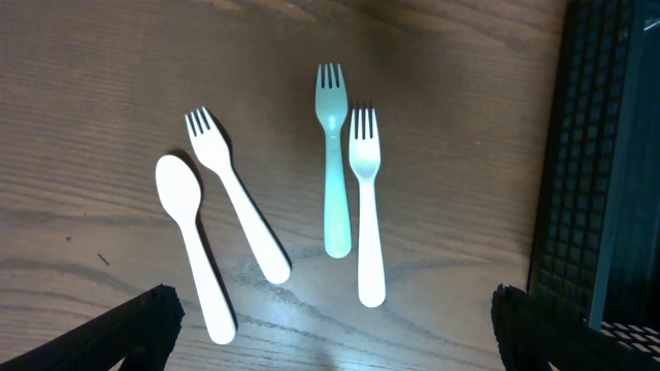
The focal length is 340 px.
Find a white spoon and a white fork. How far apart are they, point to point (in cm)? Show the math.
White spoon: at (179, 192), depth ~ 27.2 cm
White fork: at (363, 143), depth ~ 27.5 cm
Difference in the image plane ~ 15.5 cm
Depth difference = 27.5 - 27.2 = 0.3 cm
Total distance = sqrt(difference in the image plane**2 + depth difference**2) = sqrt(15.5**2 + 0.3**2) = 15.5 cm
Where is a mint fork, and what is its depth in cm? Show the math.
Pixel: (331, 87)
Edge pixels: (330, 64), (335, 257)
Size in pixels = sqrt((335 - 330)**2 + (257 - 64)**2) = 193 px
Actual size ~ 16.0 cm
Distance = focal length * actual size / size in pixels = 340 * 16.0 / 193 = 28.2 cm
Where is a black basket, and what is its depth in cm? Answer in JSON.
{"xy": [594, 271], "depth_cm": 20.6}
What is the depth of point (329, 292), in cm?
28.1
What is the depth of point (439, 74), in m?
0.28
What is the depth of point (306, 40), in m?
0.28
